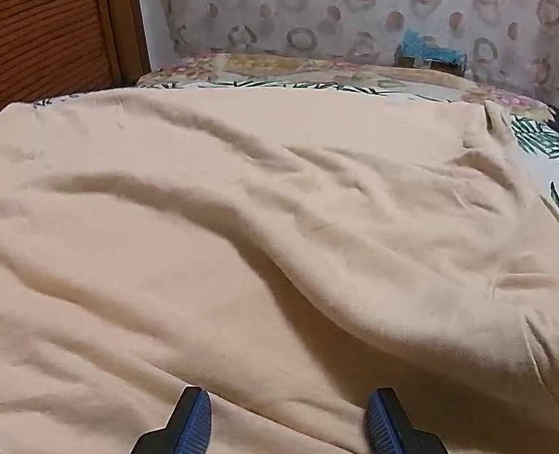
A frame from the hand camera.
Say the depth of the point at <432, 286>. Around 13.0 cm.
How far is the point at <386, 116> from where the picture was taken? Around 30.4 cm.
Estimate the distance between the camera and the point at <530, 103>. Around 119.1 cm.
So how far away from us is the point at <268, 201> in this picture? Around 20.6 cm.
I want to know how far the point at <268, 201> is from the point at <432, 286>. Around 10.0 cm.
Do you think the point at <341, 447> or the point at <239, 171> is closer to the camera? The point at <341, 447>.
